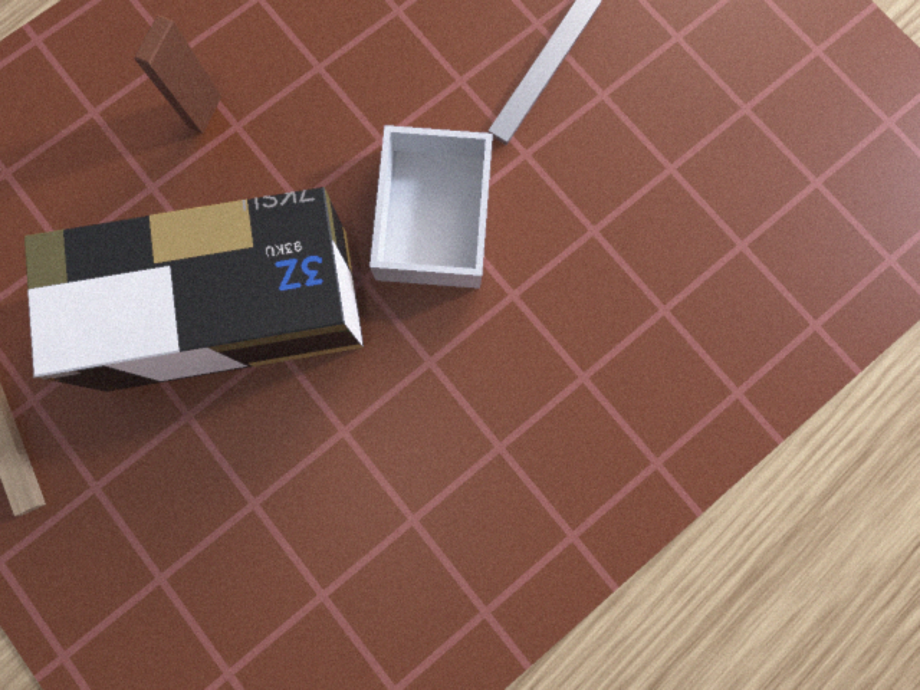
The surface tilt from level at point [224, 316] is 0°.
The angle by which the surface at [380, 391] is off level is 0°.
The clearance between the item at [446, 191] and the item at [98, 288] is 1.1 cm.
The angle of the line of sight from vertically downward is 10°.
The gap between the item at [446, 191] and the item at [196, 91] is 9.6 cm.
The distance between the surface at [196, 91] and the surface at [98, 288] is 12.0 cm.
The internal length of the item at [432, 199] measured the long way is 6.8 cm.
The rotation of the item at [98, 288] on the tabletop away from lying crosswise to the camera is 10°.
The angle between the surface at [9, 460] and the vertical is 90°.
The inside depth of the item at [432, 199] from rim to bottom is 2.1 cm.
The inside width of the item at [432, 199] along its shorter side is 4.8 cm.
